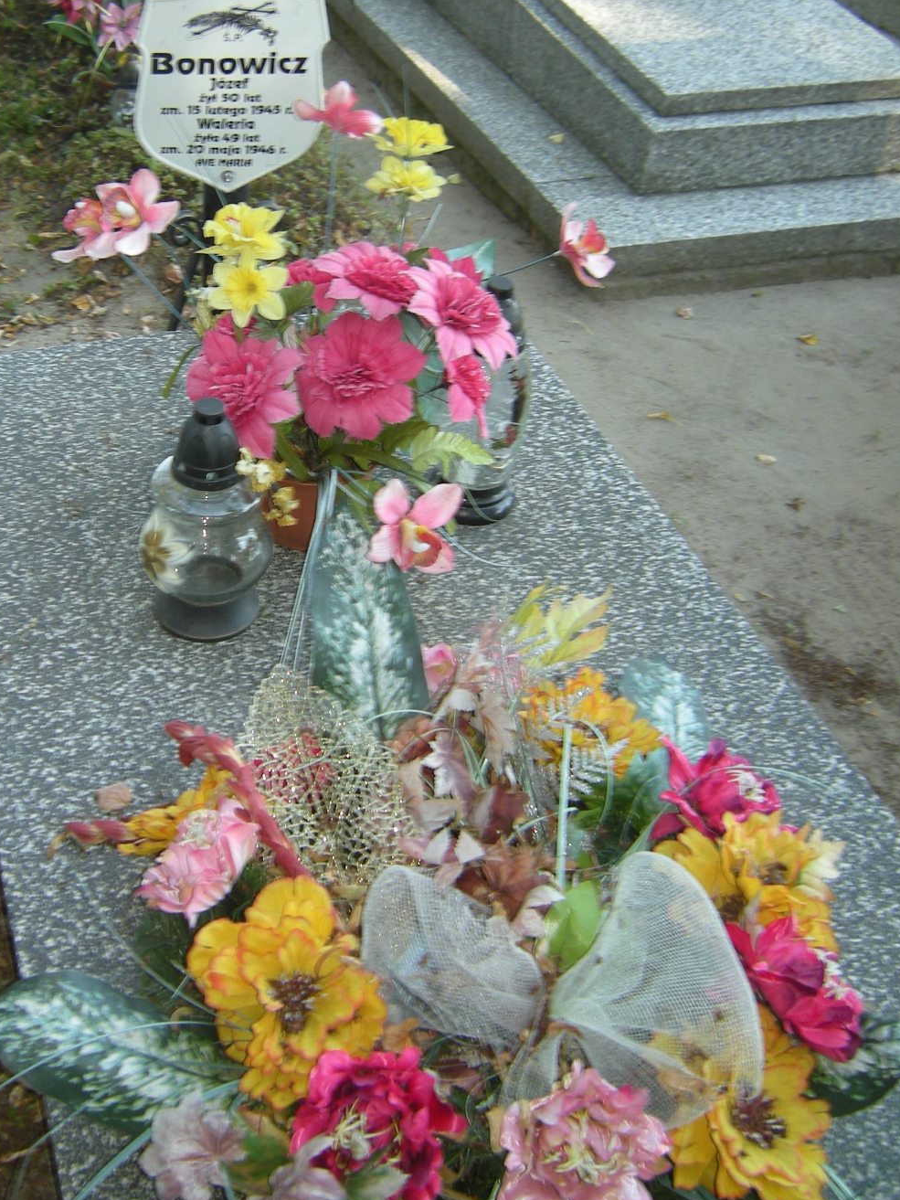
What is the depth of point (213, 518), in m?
1.48
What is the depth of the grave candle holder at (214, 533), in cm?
155.6
